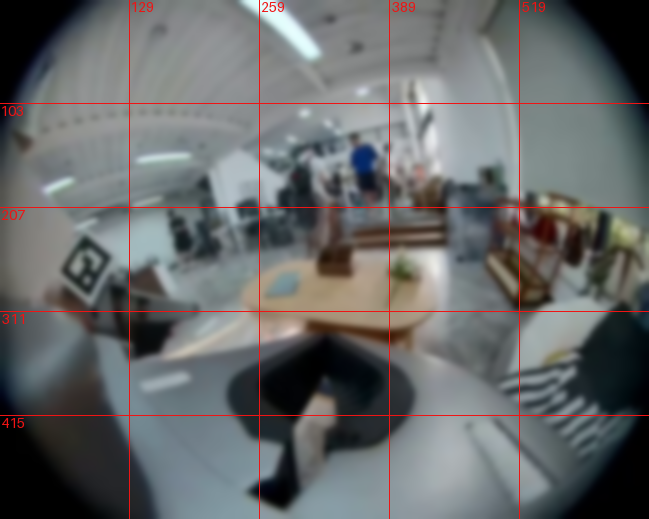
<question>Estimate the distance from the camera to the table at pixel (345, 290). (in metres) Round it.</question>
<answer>Approx. 0.6 metres.</answer>
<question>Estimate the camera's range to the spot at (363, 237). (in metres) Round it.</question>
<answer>Approx. 2.5 metres.</answer>
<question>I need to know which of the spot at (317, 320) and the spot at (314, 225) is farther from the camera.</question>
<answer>The spot at (314, 225).</answer>
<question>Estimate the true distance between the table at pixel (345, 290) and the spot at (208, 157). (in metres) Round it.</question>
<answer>Approx. 5.0 metres.</answer>
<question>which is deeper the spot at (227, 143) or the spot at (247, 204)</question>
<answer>The spot at (247, 204).</answer>
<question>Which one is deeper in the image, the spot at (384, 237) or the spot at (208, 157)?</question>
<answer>The spot at (208, 157).</answer>
